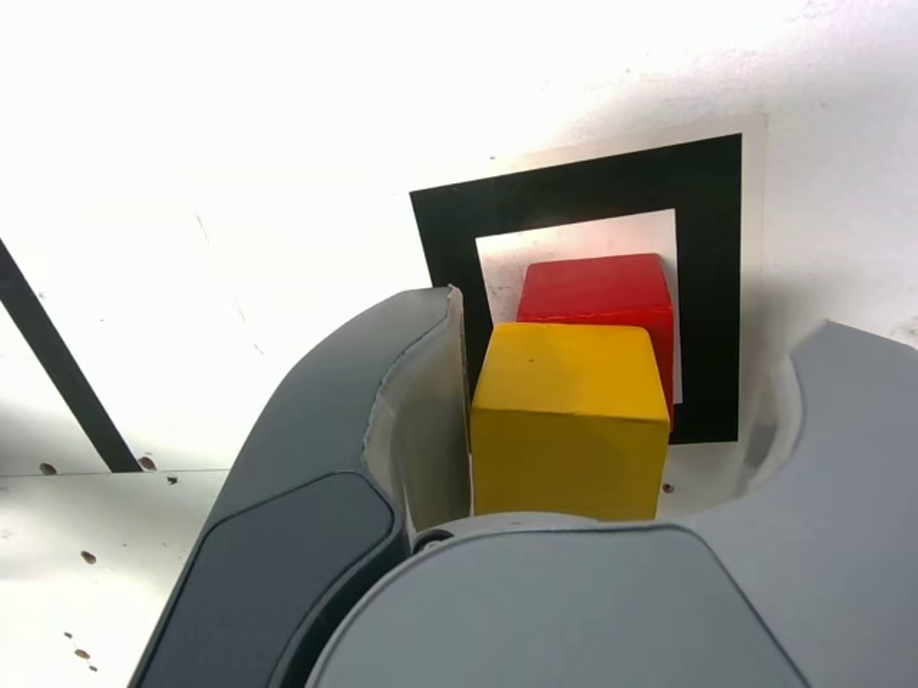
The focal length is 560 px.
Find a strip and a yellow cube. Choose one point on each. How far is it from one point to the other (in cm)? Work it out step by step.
Strip: at (58, 359), depth ≈ 24.8 cm
Yellow cube: at (567, 416), depth ≈ 11.8 cm
Difference in the image plane ≈ 20.1 cm
Depth difference = 24.8 − 11.8 = 13.0 cm
Total distance = √(difference in the image plane² + depth difference²) = √(20.1² + 13.0²) = 23.9 cm
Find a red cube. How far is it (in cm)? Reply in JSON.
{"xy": [597, 290], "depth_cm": 15.6}
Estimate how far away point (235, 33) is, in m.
0.17
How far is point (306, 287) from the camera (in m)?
0.20
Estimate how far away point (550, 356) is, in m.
0.14
